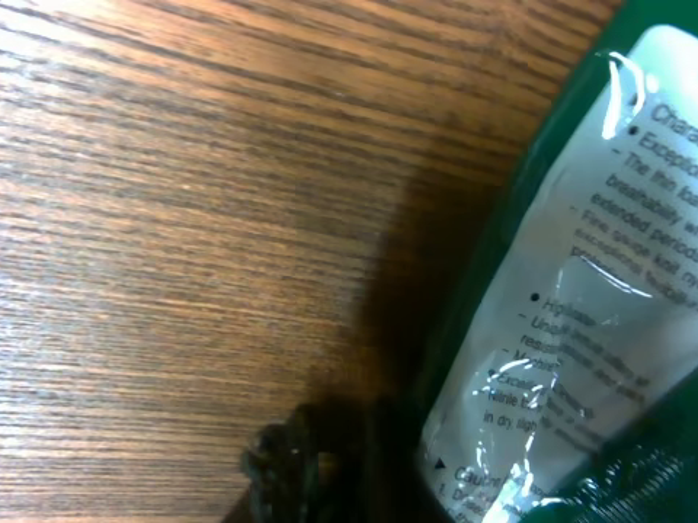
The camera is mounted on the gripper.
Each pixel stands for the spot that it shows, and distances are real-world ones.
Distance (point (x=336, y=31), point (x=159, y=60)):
2.7 centimeters
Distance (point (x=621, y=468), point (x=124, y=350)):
10.6 centimeters
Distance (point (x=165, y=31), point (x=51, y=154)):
2.5 centimeters
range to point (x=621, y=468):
10.4 centimeters
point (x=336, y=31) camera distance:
7.4 centimeters
